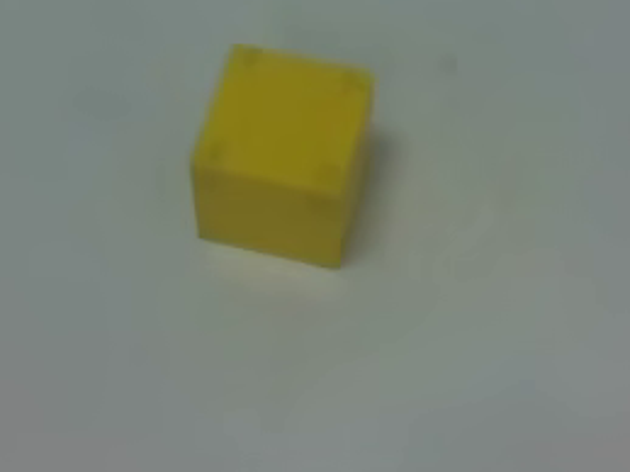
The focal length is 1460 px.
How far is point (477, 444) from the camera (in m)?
0.371
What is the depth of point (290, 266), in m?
0.405
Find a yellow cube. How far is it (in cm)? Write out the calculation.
Position in the image: (285, 132)
Opposite edges: (260, 249), (301, 56)
Apparent span = √((301 − 260)² + (249 − 56)²) = 197 px
True span ≈ 5.4 cm
Depth = focal length × true span / apparent span = 1460 × 5.4 / 197 = 40.0 cm
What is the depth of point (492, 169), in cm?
42.2
